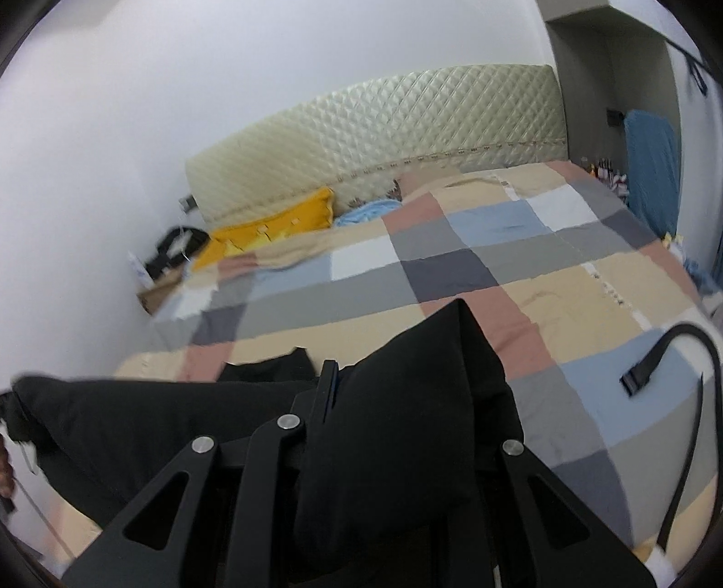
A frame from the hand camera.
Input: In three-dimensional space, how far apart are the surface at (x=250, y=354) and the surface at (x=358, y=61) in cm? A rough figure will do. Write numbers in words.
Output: One hundred eleven centimetres.
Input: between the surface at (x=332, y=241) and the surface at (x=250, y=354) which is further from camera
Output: The surface at (x=332, y=241).
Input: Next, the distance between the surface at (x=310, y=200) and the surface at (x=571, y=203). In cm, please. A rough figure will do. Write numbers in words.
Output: Ninety-two centimetres.
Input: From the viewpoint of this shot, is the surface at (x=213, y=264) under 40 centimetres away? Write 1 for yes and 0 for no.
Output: 0
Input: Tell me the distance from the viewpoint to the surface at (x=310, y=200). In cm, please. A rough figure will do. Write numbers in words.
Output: One hundred five centimetres.
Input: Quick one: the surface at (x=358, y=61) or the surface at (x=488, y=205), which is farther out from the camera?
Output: The surface at (x=358, y=61).
